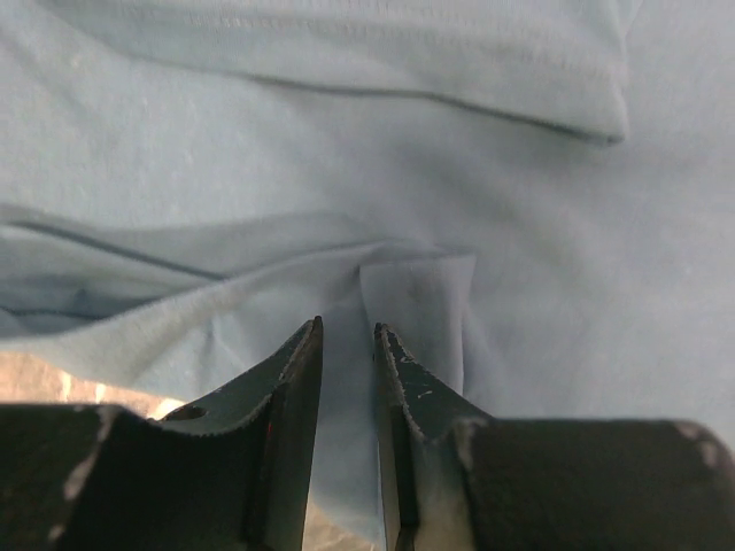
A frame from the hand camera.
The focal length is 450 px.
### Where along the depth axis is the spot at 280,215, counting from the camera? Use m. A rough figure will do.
0.16 m.

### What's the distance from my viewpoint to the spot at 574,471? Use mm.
31 mm.

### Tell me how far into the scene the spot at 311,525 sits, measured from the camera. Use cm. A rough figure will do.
19 cm.

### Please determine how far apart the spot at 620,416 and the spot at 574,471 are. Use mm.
205 mm.

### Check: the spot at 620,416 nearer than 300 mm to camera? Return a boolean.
True

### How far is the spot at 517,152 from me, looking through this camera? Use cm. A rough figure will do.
16 cm.

